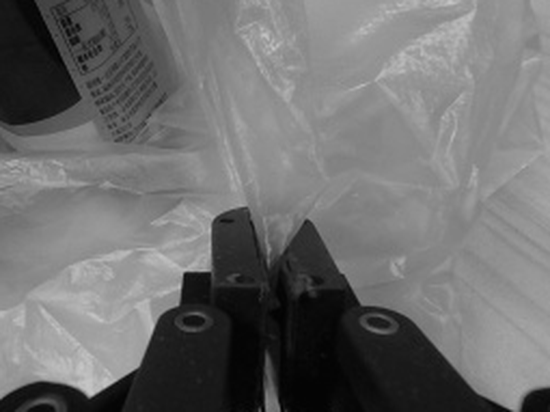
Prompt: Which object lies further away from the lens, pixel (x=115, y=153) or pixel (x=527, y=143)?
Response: Looks like pixel (x=527, y=143).

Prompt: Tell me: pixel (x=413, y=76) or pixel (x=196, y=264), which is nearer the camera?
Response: Closer: pixel (x=196, y=264)

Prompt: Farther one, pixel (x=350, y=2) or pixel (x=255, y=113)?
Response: Pixel (x=350, y=2) lies farther out.

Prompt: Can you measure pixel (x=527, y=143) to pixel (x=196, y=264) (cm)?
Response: 10.1 cm

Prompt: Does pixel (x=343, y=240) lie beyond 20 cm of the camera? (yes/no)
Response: No.

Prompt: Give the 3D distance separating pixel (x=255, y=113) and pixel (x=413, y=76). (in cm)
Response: ~6.2 cm

